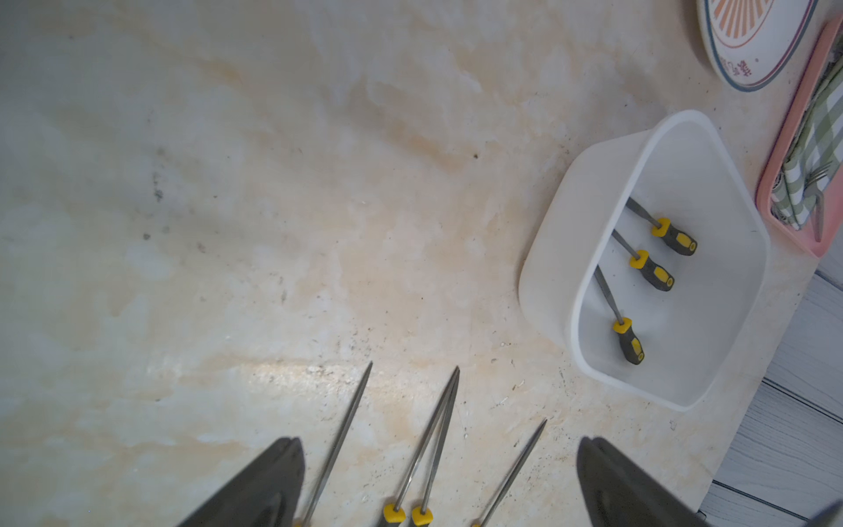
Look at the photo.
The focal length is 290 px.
Find: distance between gripper tips and the round patterned plate near (753, 31). No need to be exact.
Answer:
415 mm
